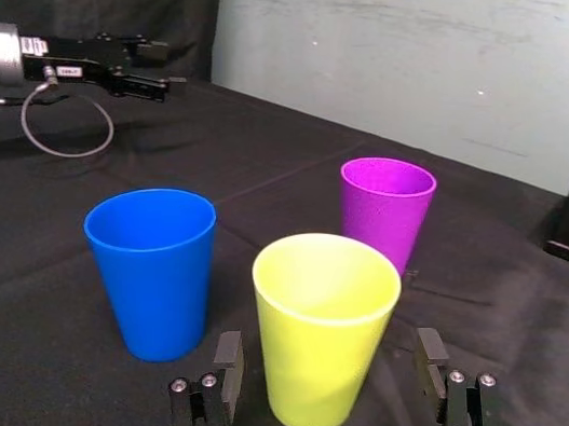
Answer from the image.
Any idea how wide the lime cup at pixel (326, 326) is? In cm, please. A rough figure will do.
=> 5 cm
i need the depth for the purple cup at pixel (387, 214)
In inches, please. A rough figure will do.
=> 10 in
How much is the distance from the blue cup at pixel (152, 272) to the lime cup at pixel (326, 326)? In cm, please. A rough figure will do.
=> 9 cm
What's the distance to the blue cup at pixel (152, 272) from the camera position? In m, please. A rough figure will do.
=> 0.20 m
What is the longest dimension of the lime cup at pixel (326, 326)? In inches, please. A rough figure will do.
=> 4 in
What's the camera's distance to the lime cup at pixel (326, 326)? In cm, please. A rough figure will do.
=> 15 cm
